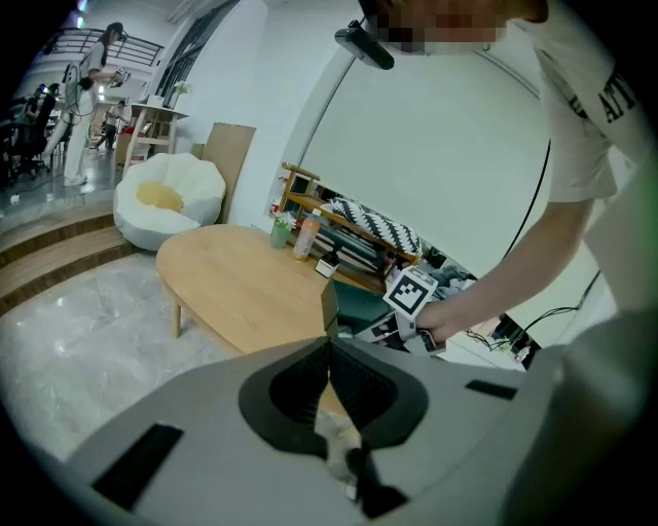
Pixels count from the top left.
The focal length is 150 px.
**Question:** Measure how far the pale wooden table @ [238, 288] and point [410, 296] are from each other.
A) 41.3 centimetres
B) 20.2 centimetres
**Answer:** A) 41.3 centimetres

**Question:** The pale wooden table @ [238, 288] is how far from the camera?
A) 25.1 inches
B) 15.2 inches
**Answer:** B) 15.2 inches

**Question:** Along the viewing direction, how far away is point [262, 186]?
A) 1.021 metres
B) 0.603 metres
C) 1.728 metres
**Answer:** A) 1.021 metres

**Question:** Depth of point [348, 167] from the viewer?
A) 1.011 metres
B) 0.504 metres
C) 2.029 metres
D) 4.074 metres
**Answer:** A) 1.011 metres

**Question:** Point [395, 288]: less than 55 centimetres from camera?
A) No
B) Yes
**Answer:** B) Yes

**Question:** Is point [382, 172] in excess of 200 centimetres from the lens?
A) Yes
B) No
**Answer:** B) No

